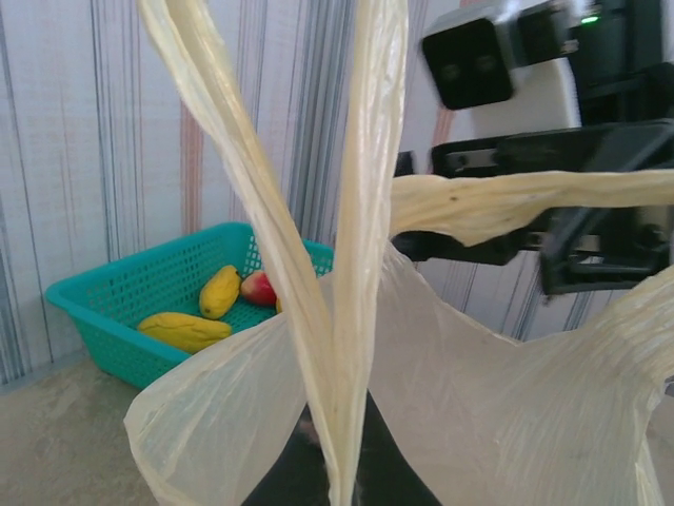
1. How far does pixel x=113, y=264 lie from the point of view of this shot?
About 0.514 meters from the camera.
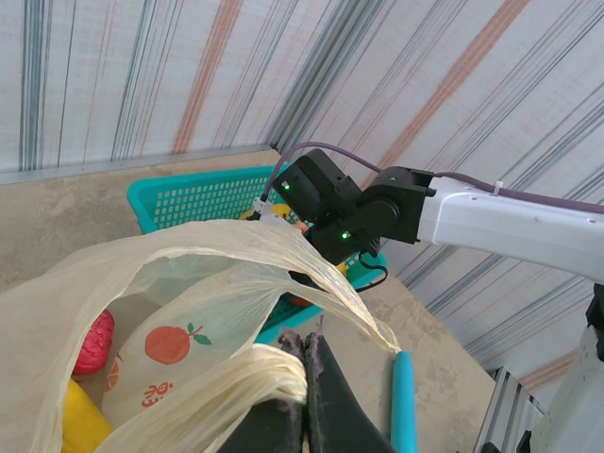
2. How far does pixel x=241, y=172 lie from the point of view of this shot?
About 0.599 meters from the camera.
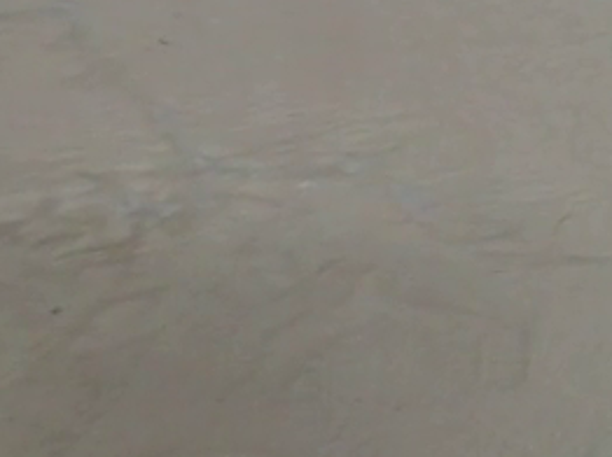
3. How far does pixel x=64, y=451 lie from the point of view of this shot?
About 0.190 meters from the camera.
